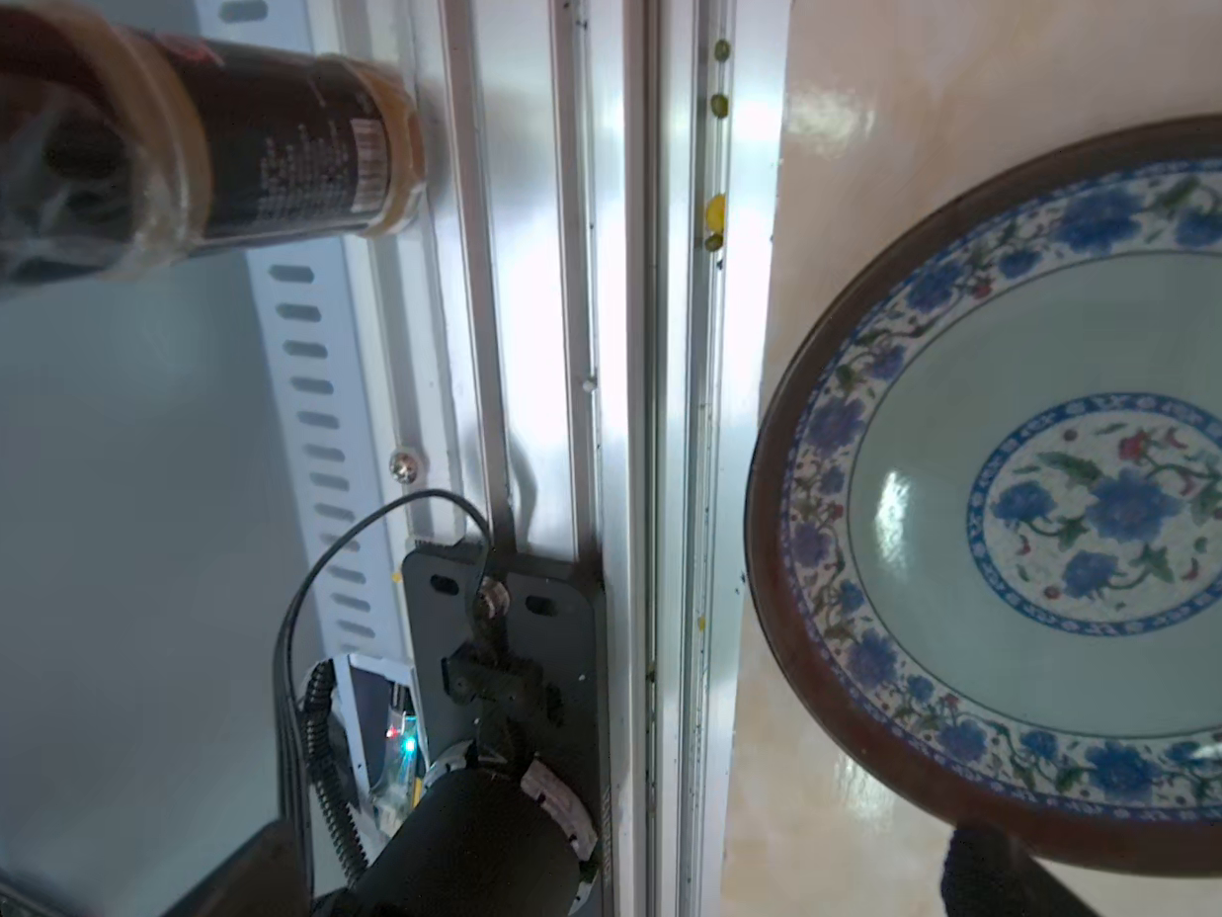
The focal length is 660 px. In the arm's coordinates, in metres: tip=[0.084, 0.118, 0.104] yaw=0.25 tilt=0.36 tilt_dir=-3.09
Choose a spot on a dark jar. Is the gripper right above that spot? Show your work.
Dark jar: at (104, 147)
Spot straight below the gripper: (744, 526)
Error right in the picture ≈ -0.088 m
Error up in the picture ≈ 0.087 m
Picture right, in the arm's axes = (cos(yaw), sin(yaw)) = (cos(0.25), sin(0.25)) = (0.969, 0.247)
Picture up, in the arm's axes = (-sin(yaw), cos(yaw)) = (-0.247, 0.969)
Move = error right × picture right + error up × picture up = -0.088 × (0.969, 0.247) + 0.087 × (-0.247, 0.969) = (-0.107, 0.063) m
Target = tip + move = (0.084, 0.118) + (-0.107, 0.063) = (-0.023, 0.181) m
Distance to move = √((-0.107)² + 0.063²) = 0.124 m
Lined up (within 0.02 m)? 0.124 ≥ 0.02, so no
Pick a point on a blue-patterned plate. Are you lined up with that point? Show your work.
Blue-patterned plate: at (1151, 495)
Spot straight below the gripper: (744, 526)
Error right in the picture ≈ 0.085 m
Error up in the picture ≈ 0.026 m
Picture right, in the arm's axes = (cos(yaw), sin(yaw)) = (cos(0.25), sin(0.25)) = (0.969, 0.247)
Picture up, in the arm's axes = (-sin(yaw), cos(yaw)) = (-0.247, 0.969)
Move = error right × picture right + error up × picture up = 0.085 × (0.969, 0.247) + 0.026 × (-0.247, 0.969) = (0.076, 0.046) m
Target = tip + move = (0.084, 0.118) + (0.076, 0.046) = (0.160, 0.164) m
Distance to move = √(0.076² + 0.046²) = 0.089 m
Lined up (within 0.02 m)? 0.089 ≥ 0.02, so no
